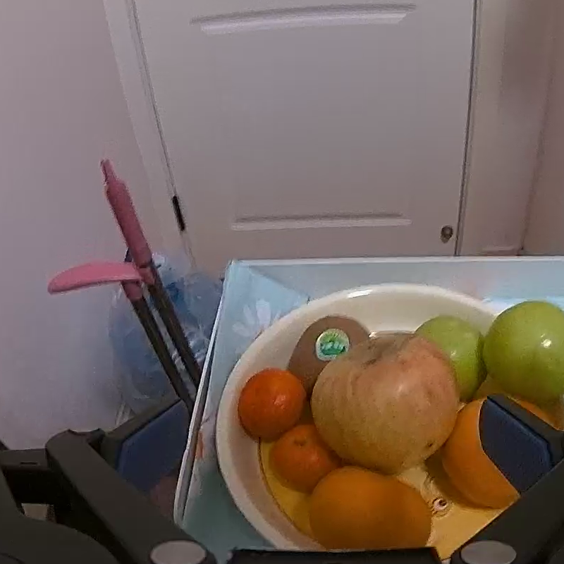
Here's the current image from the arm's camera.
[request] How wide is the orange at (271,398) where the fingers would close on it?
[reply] The orange at (271,398) measures 41 millimetres across.
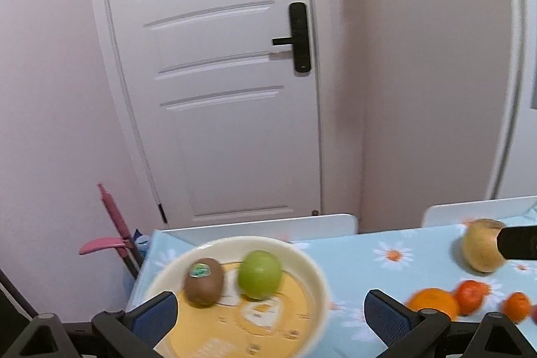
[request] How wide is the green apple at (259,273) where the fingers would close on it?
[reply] The green apple at (259,273) measures 47 millimetres across.
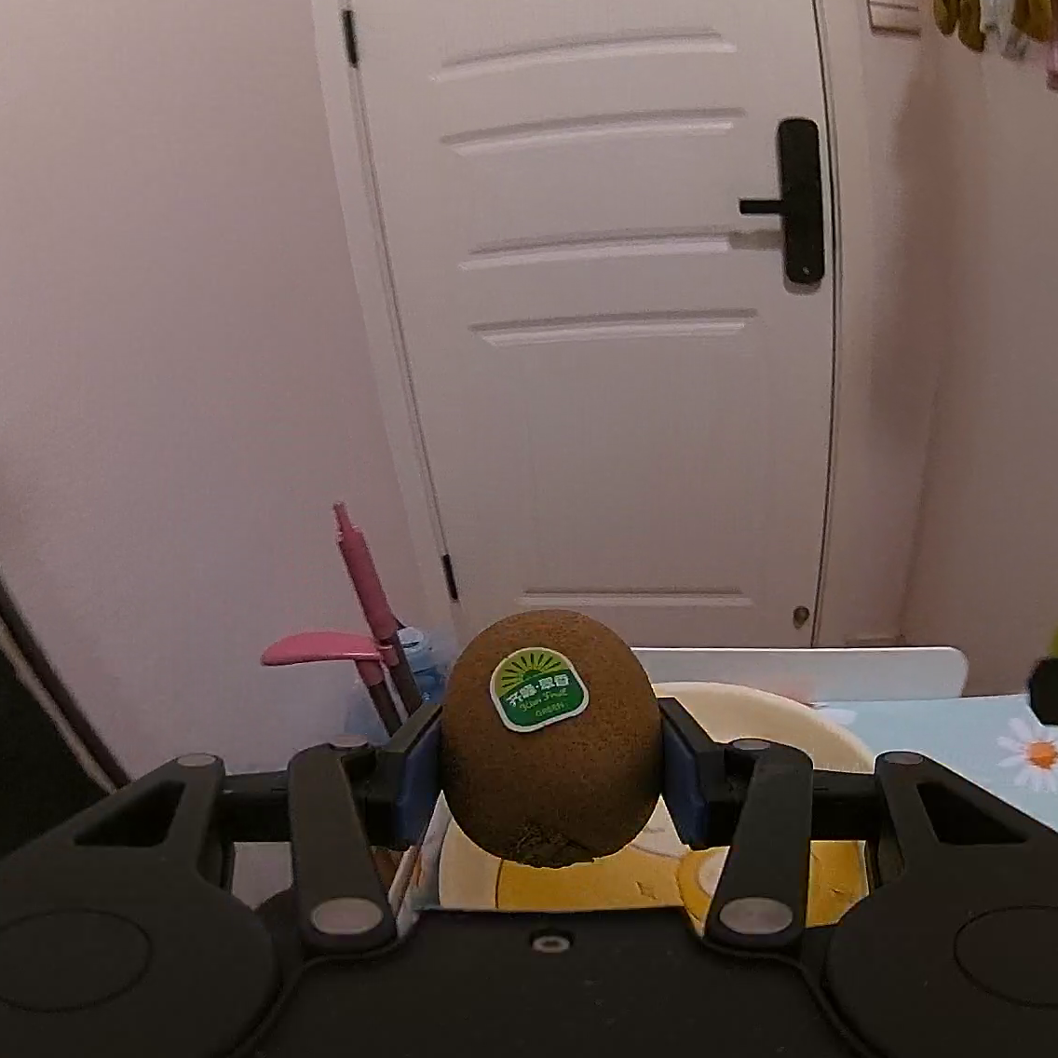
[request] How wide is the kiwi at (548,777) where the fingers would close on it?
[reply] The kiwi at (548,777) measures 43 millimetres across.
